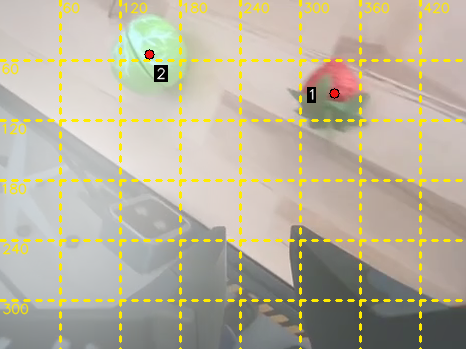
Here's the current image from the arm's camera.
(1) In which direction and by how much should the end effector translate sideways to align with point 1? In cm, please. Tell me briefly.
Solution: 4.1 cm to the right to line up with point 1.
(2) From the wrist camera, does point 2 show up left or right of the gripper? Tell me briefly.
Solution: Left for point 2.
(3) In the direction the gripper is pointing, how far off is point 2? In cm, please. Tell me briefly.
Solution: 12.1 cm from the fingertips.
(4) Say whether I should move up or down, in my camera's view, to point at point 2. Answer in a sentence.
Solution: It has to go up to point at point 2.
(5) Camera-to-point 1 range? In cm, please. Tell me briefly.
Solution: About 16.5 cm.
